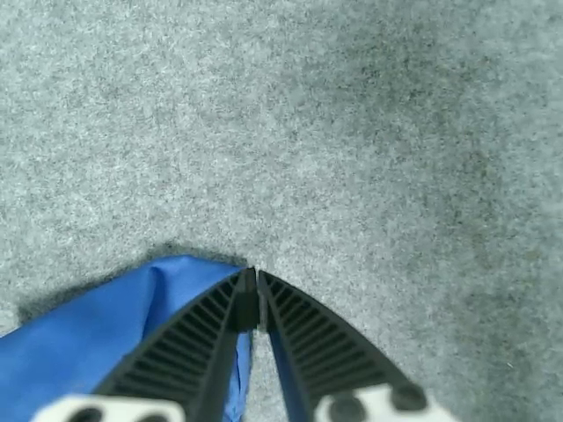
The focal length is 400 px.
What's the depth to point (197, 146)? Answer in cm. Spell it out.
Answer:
twenty-four centimetres
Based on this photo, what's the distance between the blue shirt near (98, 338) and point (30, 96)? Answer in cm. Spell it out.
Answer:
fifteen centimetres
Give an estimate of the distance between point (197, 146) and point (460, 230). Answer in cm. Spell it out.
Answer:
sixteen centimetres
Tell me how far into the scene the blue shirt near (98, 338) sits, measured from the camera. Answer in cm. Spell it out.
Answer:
twenty-two centimetres
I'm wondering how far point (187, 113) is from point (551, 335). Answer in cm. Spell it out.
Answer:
twenty-five centimetres
